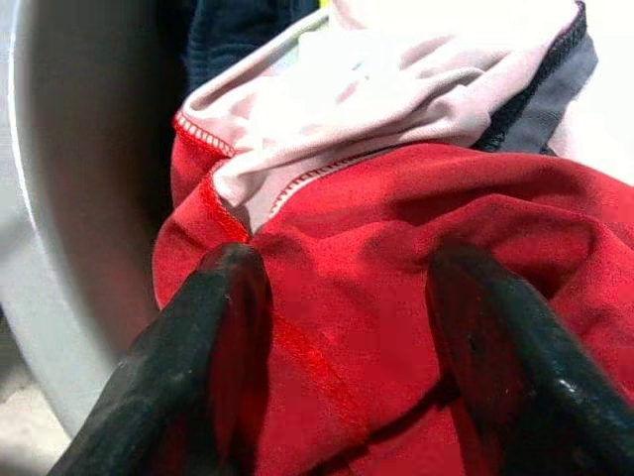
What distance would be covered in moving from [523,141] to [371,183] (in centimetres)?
4.6

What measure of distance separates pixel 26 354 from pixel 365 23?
0.128m

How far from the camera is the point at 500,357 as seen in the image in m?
0.066

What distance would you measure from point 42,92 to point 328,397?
0.100m

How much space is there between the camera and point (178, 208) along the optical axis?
0.376 ft

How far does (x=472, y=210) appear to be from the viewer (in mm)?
100

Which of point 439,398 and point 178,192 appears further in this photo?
point 178,192

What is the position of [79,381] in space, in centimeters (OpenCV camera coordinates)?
(-4.8, 2.8, 7.9)

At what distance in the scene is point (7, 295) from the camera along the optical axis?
0.273 ft

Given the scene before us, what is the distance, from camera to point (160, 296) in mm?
113

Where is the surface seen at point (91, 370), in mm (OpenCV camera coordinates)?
(-46, 26, 80)

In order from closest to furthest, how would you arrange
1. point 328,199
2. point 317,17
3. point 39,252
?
point 39,252, point 328,199, point 317,17

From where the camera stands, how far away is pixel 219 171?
0.111 meters

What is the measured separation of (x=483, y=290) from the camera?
0.074 metres

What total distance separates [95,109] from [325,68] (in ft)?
0.227

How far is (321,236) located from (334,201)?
1.0cm

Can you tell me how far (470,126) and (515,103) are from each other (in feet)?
0.073

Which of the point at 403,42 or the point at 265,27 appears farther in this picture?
the point at 265,27

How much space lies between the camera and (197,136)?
11.9 cm

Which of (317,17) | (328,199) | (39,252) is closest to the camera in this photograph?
(39,252)

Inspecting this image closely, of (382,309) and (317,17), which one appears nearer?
(382,309)

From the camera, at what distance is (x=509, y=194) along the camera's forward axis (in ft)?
0.327

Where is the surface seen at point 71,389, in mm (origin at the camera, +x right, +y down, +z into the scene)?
(-49, 30, 78)
